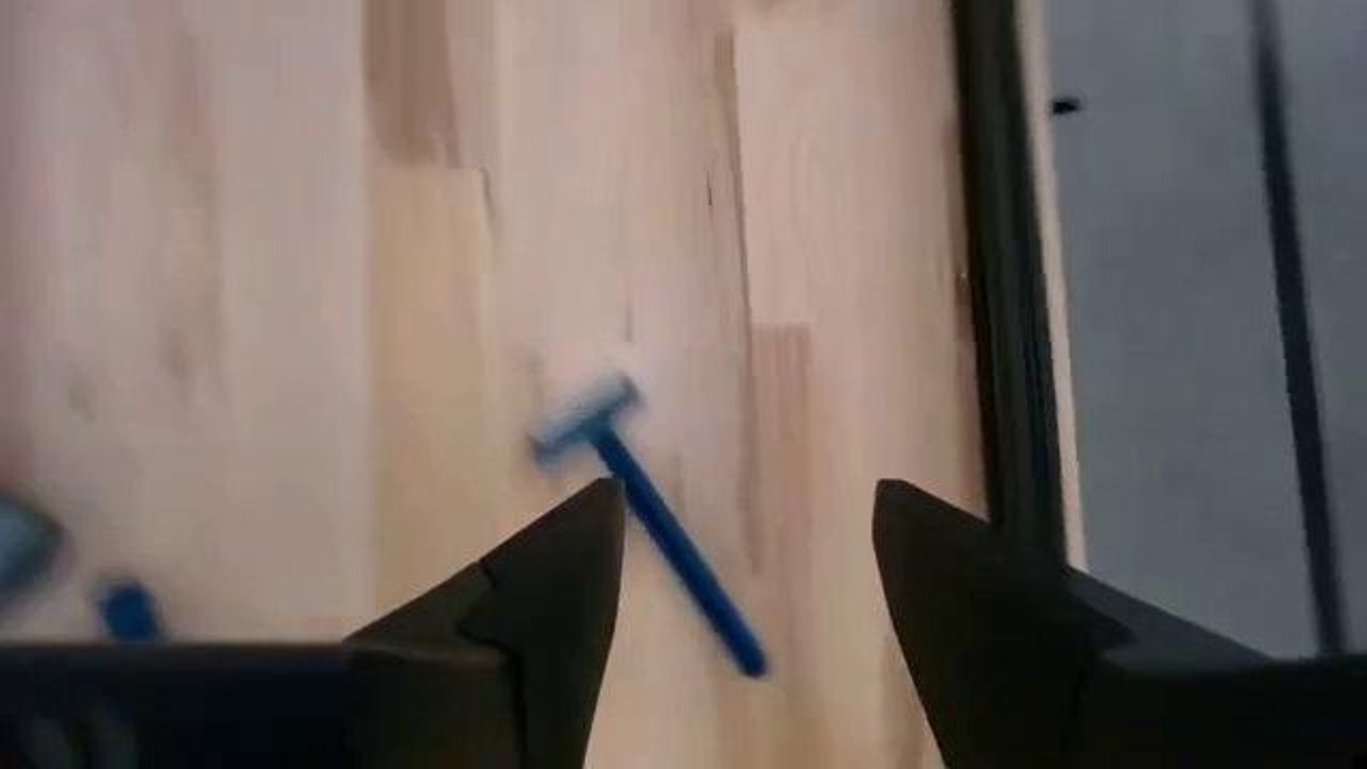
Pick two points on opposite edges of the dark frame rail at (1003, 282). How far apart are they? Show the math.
Physical size ≈ 2.8 cm
Opposite edges: (971, 285), (1044, 279)
Size in the image = √((1044 − 971)² + (285 − 279)²) = 73 px
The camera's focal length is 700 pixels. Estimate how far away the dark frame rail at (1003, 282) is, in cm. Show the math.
Distance from the camera = focal length × physical size / size in the image = 700 × 2.8 / 73 = 26.8 cm
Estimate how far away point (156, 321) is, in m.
0.213
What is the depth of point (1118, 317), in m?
1.351
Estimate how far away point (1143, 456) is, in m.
1.341
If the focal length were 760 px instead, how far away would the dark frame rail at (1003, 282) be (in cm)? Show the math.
Distance from the camera = focal length × physical size / size in the image = 760 × 2.8 / 73 = 29.2 cm
